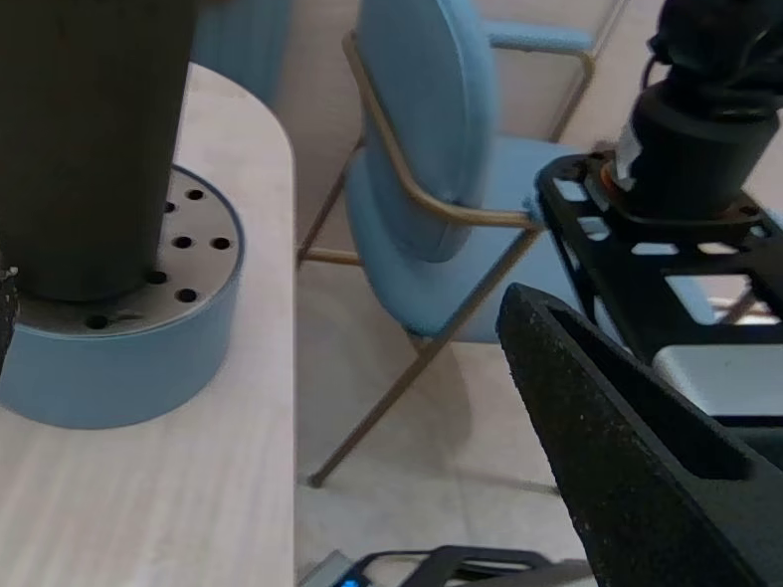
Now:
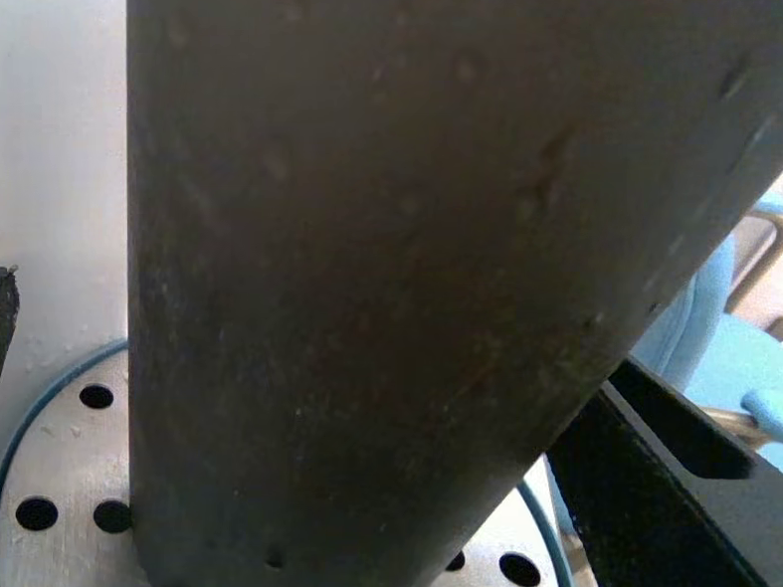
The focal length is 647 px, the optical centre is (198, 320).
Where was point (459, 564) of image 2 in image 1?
[186, 244]
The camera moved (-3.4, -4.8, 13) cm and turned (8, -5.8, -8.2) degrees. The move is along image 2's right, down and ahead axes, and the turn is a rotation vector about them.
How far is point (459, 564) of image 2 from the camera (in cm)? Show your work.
Match in image 1: (186, 244)
Lens distortion: small
With the camera's turn undone = (186, 244) rotated by (-8, 5.8, 8.2) degrees = (256, 338)
Parallax in y = 338 - 564 = -226 px
Pixels from centre = 338 - 320 = 18 px
Depth = (focal length · move down - pixels from centre · move ahead) / parallax = (647 · (-4.8) - 18 · 13) / (-226) = (-3105.6 - 234) / (-226) = -3339.6 / (-226) = 14.8 cm
